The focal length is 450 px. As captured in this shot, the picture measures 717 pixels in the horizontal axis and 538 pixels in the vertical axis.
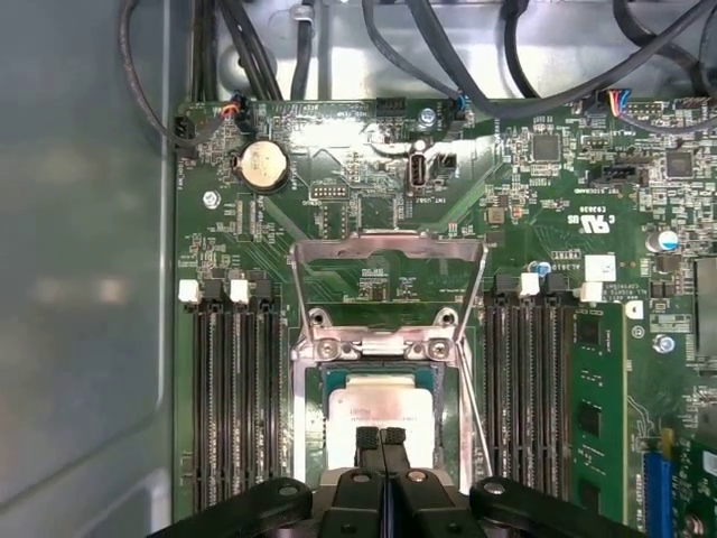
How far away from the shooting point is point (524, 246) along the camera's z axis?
191 mm

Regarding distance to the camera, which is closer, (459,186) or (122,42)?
(122,42)

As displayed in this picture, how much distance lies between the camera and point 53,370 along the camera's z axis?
122 millimetres

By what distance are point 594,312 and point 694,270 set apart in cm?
6.1

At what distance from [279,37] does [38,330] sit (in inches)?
6.64

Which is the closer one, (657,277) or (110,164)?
(110,164)

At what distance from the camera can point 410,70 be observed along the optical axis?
0.495 ft

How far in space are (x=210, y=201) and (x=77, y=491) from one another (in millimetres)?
116

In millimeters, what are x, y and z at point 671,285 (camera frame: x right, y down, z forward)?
(135, 5, 188)

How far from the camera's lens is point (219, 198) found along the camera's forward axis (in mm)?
193

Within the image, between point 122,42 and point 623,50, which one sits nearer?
point 122,42

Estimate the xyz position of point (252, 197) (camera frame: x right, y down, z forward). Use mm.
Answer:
(-45, -33, 194)

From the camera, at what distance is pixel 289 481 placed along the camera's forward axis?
0.107 m

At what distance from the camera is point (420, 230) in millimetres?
192

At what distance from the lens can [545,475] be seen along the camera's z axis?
0.185 meters

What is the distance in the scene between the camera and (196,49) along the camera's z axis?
21.1 cm

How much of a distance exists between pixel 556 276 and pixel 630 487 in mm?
99

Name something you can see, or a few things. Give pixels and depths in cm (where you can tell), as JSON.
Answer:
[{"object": "cpu cover", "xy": [385, 247]}, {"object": "grey case wall", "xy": [80, 281], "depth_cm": 13.3}]
